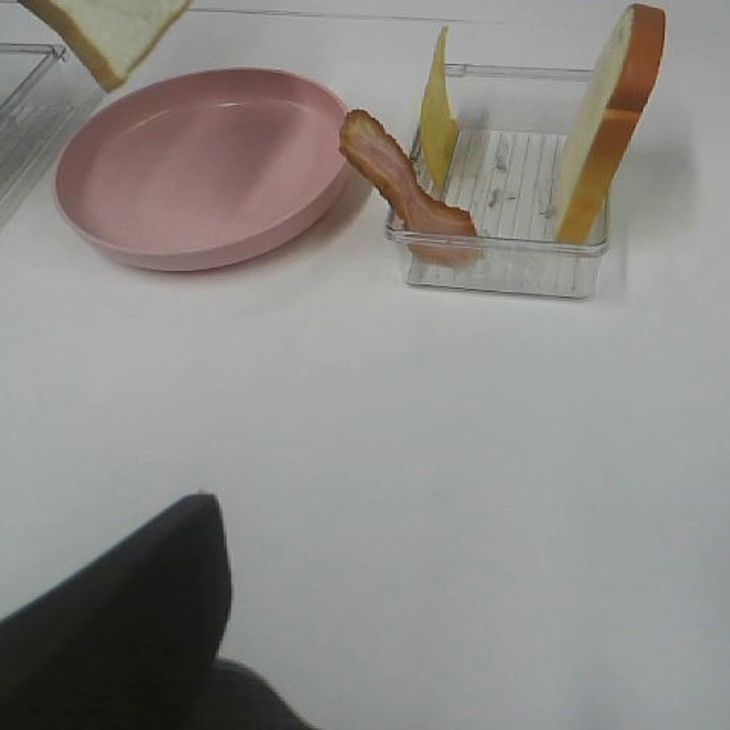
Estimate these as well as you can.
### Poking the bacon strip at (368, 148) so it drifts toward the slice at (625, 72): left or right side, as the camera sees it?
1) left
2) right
1) left

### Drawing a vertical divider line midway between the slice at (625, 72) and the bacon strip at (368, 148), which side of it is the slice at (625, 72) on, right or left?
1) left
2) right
2) right

